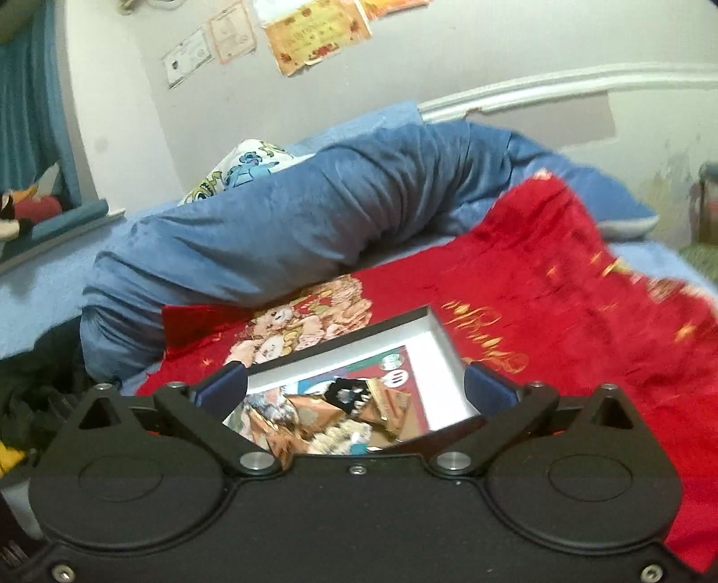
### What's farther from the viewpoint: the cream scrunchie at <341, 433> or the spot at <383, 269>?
Probably the spot at <383, 269>.

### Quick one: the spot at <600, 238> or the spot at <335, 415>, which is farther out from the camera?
Probably the spot at <600, 238>.

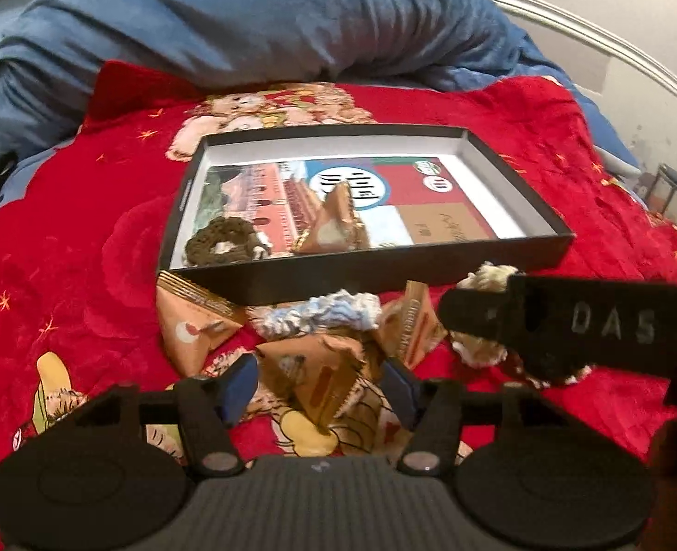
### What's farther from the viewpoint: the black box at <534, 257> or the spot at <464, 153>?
Probably the spot at <464, 153>.

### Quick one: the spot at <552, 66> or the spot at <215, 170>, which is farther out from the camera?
Probably the spot at <552, 66>.

